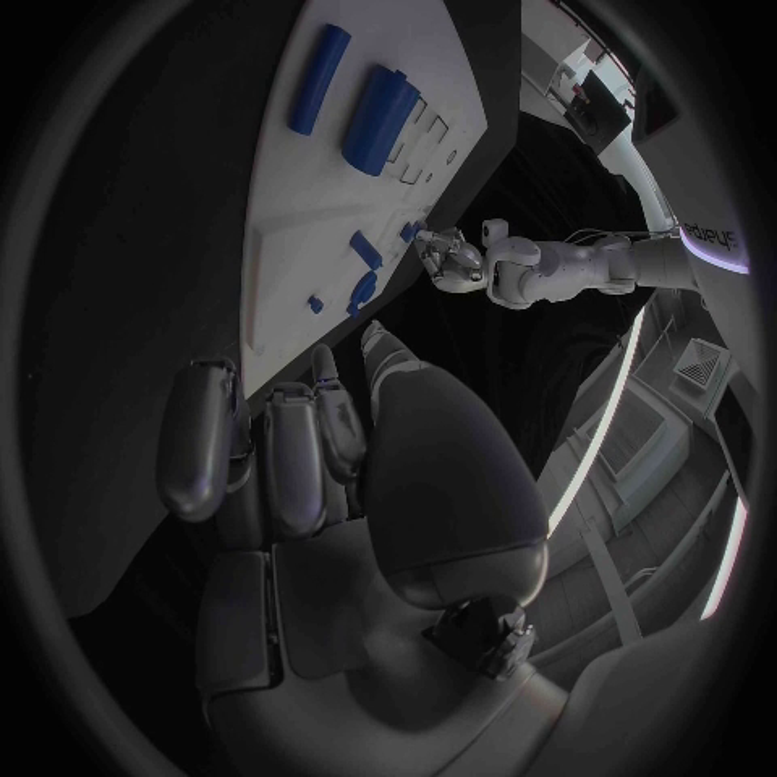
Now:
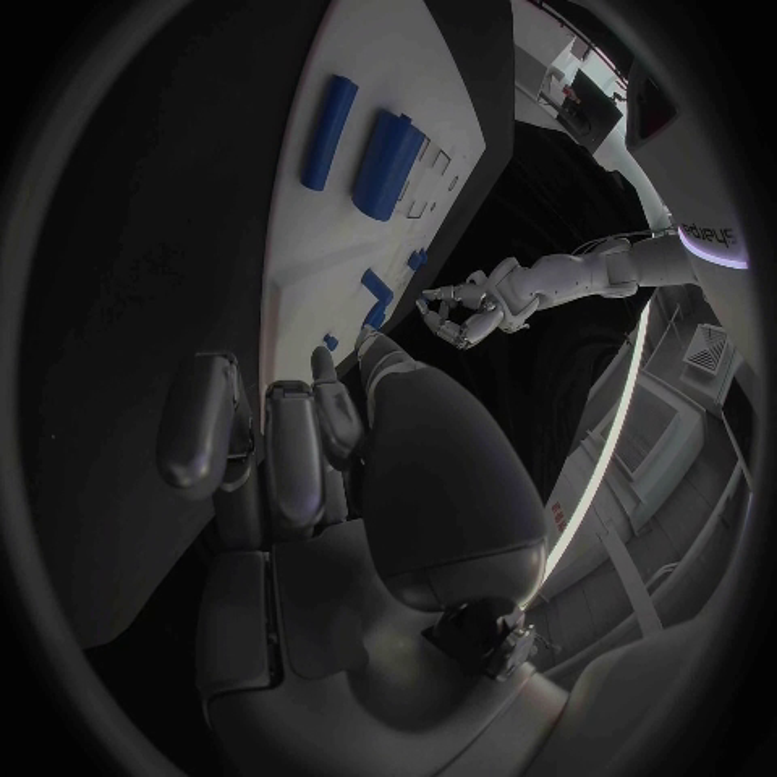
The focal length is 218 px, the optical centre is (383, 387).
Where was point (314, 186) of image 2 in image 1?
[301, 130]
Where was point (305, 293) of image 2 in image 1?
[288, 245]
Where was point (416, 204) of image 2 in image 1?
[410, 169]
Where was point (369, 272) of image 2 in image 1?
[359, 235]
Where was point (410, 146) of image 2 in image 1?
[404, 103]
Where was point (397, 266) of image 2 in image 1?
[389, 235]
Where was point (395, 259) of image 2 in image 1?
[388, 228]
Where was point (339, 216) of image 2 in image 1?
[328, 169]
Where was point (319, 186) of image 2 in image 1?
[306, 131]
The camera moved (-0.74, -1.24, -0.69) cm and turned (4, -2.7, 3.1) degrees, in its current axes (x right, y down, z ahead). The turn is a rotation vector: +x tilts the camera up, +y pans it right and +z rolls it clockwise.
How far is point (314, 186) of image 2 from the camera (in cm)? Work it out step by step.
Match in image 1: (301, 130)
Lens distortion: too large to triangulate
Estimated depth ≈ 9.2 cm
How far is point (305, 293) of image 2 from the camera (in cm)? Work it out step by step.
Match in image 1: (288, 245)
Lens distortion: too large to triangulate
Estimated depth ≈ 15.2 cm
